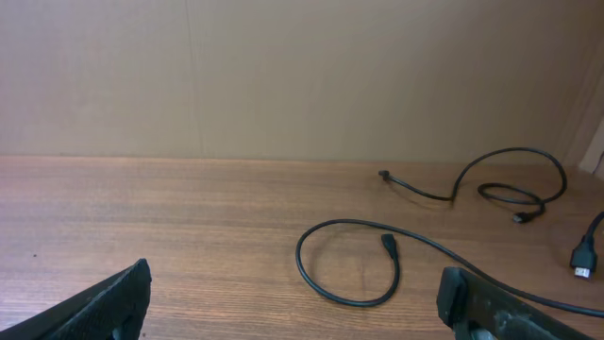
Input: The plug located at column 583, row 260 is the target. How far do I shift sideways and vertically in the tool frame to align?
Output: Right 331 mm and down 172 mm.
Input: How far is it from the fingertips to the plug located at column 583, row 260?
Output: 427 mm.
